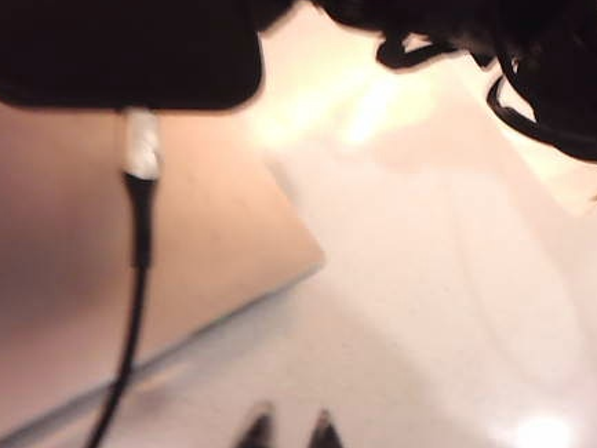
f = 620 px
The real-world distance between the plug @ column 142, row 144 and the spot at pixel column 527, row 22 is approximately 0.171 m.
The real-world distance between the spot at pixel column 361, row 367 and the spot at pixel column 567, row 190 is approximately 0.351 m.
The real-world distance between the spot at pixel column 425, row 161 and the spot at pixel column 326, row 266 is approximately 0.159 m.
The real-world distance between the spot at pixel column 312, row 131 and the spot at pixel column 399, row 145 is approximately 0.082 m.
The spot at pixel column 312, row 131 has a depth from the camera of 0.414 m.
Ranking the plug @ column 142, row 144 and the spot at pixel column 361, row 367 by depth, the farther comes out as the spot at pixel column 361, row 367.
